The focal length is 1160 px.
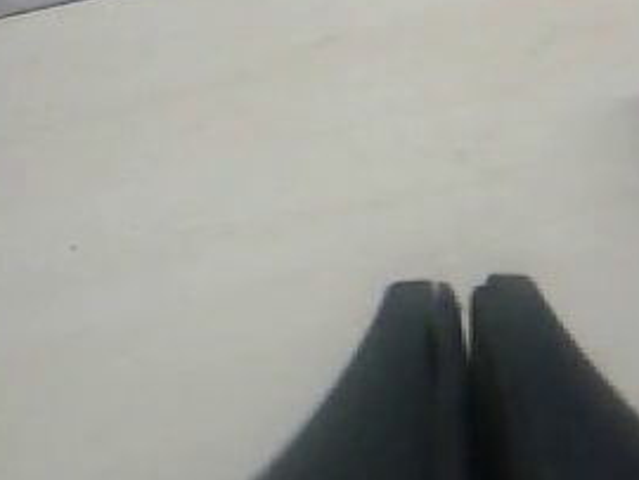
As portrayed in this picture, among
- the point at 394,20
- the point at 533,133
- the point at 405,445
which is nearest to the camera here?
the point at 405,445

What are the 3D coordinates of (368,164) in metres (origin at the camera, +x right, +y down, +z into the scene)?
(0.020, -0.031, 0.481)

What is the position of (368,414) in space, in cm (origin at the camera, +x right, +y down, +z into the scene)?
(0.4, 1.3, 8.9)

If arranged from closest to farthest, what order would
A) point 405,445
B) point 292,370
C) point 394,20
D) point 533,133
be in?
point 405,445, point 292,370, point 533,133, point 394,20

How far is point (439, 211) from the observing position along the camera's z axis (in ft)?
1.459

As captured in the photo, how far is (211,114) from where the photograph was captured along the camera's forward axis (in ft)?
1.771

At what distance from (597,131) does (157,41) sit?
255mm

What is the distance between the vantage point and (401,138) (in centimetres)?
48.9

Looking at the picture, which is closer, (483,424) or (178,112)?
(483,424)

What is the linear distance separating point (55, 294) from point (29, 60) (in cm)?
20.4

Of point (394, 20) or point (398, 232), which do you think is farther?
point (394, 20)

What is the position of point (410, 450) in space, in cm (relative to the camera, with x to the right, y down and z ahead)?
(0.6, 1.5, 8.3)

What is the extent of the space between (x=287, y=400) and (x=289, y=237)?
8.4cm

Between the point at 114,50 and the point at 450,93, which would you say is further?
the point at 114,50

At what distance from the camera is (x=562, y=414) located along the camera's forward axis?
8.7cm

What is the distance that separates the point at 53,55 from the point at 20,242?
16.1 cm

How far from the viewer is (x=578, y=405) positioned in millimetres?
88

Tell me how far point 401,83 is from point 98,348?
0.182 m

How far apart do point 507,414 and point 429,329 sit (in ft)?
0.053

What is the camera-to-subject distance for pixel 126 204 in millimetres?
499

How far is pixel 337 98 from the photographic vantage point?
52.6 cm

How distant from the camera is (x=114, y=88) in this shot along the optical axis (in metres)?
0.581

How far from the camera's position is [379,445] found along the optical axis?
8.4 centimetres
